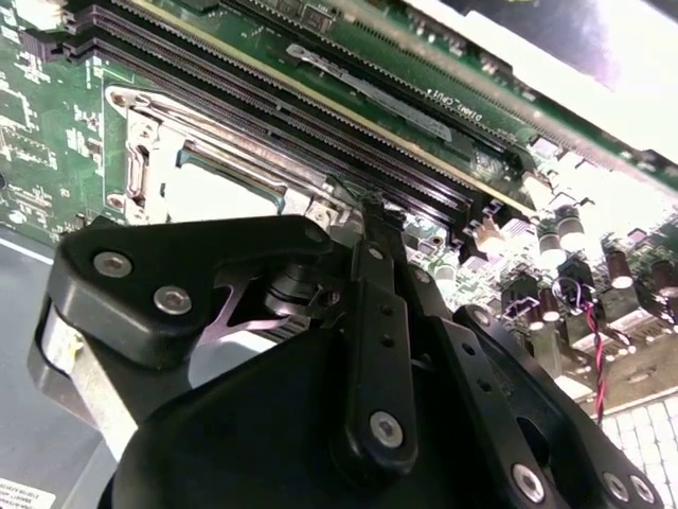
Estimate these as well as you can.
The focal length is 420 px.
> Compare point column 114, row 352 with point column 648, row 331: which one is closer to the camera?
point column 114, row 352
> distance from camera to point column 410, row 105 (metres)? Number only.
0.117
> What's the depth to point column 638, row 310 (metres)? Number only.
0.144
> depth from camera for point column 519, row 298
[metres] Number only.
0.161
> how far apart point column 519, row 298 and point column 410, row 105
[metres] Number only.
0.089
> Length of the straight line joining point column 114, row 352 and point column 648, row 331 (metres)? Number only.
0.171
